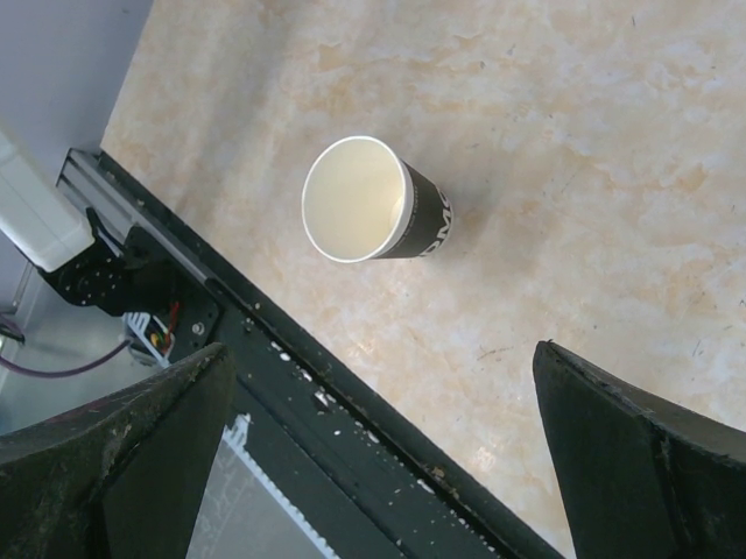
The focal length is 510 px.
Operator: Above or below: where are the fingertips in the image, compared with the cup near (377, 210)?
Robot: Below.
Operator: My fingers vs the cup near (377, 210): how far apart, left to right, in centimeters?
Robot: Left 1.2cm.
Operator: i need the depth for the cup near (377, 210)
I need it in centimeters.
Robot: 43.5cm.
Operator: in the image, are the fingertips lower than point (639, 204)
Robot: Yes.
